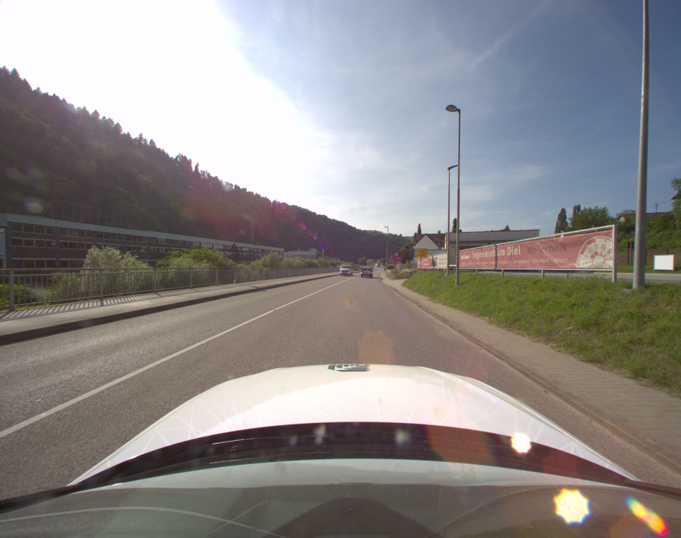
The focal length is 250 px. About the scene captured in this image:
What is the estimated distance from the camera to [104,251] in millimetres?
30505

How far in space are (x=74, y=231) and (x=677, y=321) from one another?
8019 centimetres

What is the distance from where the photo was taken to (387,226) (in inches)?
1643

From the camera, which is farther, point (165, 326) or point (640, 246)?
point (165, 326)

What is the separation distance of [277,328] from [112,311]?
5.21 meters

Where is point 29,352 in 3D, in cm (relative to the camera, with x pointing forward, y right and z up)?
(436, -540, -144)

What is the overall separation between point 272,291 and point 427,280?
9.51m

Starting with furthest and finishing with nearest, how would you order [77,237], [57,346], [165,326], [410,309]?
1. [77,237]
2. [410,309]
3. [165,326]
4. [57,346]

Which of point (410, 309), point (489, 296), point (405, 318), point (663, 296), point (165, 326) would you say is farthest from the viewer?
point (410, 309)

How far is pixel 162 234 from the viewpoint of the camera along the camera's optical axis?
226ft

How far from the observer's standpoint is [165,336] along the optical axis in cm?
536

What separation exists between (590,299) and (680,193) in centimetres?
6177

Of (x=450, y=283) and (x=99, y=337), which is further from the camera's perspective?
(x=450, y=283)

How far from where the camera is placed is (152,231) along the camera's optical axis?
6600 cm

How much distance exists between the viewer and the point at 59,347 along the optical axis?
457cm

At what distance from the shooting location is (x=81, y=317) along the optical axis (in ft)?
21.5

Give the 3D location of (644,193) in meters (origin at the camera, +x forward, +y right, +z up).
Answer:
(4.75, 5.57, 1.36)

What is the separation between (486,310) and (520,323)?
1.54 metres

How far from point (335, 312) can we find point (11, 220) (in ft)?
210

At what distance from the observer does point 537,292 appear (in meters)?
6.32

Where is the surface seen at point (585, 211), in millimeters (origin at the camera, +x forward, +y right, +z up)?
(61492, 57994, 13327)

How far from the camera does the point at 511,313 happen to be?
6314 mm

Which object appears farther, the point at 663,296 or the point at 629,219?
the point at 629,219
